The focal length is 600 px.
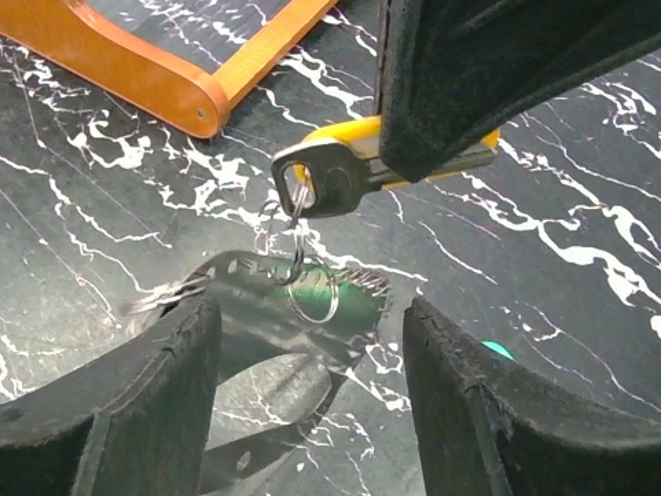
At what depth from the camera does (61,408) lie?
78 millimetres

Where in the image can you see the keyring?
[334,301]

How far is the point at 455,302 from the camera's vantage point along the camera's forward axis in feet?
1.00

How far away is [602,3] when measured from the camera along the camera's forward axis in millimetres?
106

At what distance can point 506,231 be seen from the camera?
0.34m

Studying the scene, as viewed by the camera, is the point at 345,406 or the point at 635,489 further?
the point at 345,406

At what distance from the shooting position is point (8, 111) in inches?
12.53

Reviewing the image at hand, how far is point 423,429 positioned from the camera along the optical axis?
0.12 metres

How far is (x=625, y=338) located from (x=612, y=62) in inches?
9.58

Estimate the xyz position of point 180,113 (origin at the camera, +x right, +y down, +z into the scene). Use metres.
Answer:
(-0.082, -0.074, 0.322)

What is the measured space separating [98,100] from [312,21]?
142 millimetres

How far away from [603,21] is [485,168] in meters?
0.26

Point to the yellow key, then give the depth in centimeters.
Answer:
(330, 176), 13.8 centimeters

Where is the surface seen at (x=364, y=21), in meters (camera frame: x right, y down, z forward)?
(0.024, -0.161, 0.418)

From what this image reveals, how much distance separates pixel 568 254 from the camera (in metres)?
0.34

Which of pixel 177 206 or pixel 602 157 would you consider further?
pixel 602 157

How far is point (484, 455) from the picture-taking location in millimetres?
77

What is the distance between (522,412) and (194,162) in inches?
10.79

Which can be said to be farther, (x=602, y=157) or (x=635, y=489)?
(x=602, y=157)
